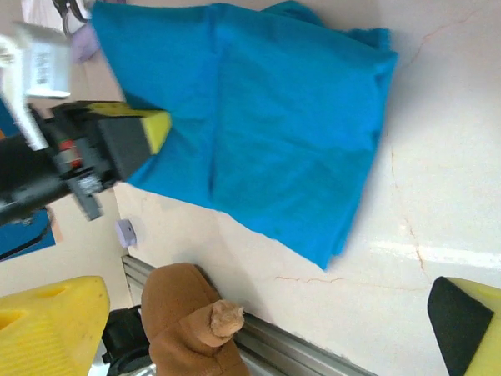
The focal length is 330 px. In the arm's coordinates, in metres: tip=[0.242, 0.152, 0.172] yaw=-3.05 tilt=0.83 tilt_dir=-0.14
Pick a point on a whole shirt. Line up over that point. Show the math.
Whole shirt: pixel (267, 133)
Where the gripper would land: (461, 178)
Error right in the picture ~ -0.124 m
Error up in the picture ~ 0.016 m
Picture right, in the arm's axes = (cos(yaw), sin(yaw)) = (cos(-3.05), sin(-3.05)) = (-0.996, -0.091)
Picture up, in the arm's axes = (-sin(yaw), cos(yaw)) = (0.091, -0.996)
Move = error right * picture right + error up * picture up = -0.124 * (-0.996, -0.091) + 0.016 * (0.091, -0.996) = (0.125, -0.005) m
Goal = tip + move = (0.242, 0.152) + (0.125, -0.005) = (0.367, 0.147) m
Distance to move = sqrt(0.125**2 + (-0.005)**2) = 0.125 m
Lined up before moving (within 0.02 m)? 0.125 >= 0.02, so no
